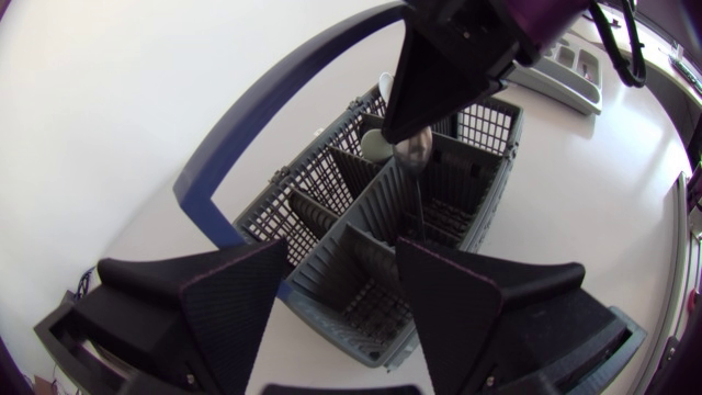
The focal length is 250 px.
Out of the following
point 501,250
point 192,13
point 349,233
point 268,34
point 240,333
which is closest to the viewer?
point 240,333

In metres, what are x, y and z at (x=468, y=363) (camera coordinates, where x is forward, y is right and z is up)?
(0.044, 0.033, -0.047)

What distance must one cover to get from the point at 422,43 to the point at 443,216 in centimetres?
19.4

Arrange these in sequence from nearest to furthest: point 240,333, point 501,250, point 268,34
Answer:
point 240,333 < point 501,250 < point 268,34

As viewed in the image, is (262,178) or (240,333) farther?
(262,178)

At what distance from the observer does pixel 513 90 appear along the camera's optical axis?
34.6 cm

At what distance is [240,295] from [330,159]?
17.6cm

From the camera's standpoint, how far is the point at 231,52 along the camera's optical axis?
19.81 inches

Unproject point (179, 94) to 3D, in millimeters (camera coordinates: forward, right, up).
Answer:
(470, -378, 197)

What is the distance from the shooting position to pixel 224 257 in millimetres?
64

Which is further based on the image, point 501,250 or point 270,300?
point 501,250

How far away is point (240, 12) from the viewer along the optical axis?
0.46 m

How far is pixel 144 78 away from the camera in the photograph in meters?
0.39

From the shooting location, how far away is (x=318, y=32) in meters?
0.61

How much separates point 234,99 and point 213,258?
597mm

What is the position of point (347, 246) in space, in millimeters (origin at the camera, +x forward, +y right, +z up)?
(187, 5, -52)

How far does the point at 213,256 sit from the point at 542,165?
35.1 centimetres

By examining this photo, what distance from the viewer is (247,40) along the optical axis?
1.675 ft

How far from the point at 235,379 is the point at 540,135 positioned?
0.41 meters

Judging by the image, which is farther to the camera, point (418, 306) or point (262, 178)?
point (262, 178)

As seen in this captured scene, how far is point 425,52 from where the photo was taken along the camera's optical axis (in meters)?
0.10

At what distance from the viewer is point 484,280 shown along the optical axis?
1.72 inches

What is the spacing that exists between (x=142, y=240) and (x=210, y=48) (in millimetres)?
466
